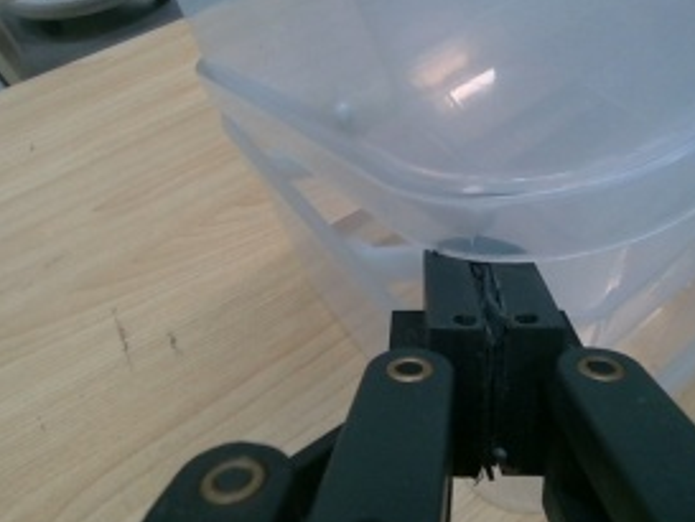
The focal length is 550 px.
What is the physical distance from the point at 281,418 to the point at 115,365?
0.090 meters

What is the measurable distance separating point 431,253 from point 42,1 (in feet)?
6.475

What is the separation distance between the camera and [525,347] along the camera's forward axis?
0.078m

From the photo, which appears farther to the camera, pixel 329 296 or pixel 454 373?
pixel 329 296

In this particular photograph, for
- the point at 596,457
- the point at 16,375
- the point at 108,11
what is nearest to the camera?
the point at 596,457

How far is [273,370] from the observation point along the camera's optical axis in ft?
0.850

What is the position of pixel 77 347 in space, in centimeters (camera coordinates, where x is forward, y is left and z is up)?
(28.8, 13.1, -4.2)

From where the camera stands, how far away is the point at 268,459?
61 millimetres

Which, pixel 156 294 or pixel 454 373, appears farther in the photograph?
pixel 156 294

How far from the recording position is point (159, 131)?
0.385 m

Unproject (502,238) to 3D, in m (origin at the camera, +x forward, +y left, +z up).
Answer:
(0.109, -0.031, 0.005)

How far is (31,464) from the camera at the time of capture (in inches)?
10.01

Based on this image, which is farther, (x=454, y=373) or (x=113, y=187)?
(x=113, y=187)

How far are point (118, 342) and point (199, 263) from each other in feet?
0.181

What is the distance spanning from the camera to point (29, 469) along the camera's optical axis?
0.253m

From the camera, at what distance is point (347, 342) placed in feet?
0.853

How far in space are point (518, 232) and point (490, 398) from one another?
0.127 ft

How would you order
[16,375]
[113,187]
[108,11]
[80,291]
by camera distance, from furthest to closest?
[108,11] > [113,187] > [80,291] > [16,375]

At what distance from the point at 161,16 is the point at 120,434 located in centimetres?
177.6

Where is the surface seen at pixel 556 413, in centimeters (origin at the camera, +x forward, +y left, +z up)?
(7.1, -2.8, -2.0)

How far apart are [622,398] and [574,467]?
0.039 feet

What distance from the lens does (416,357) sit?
0.249ft

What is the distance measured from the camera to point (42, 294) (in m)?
0.314
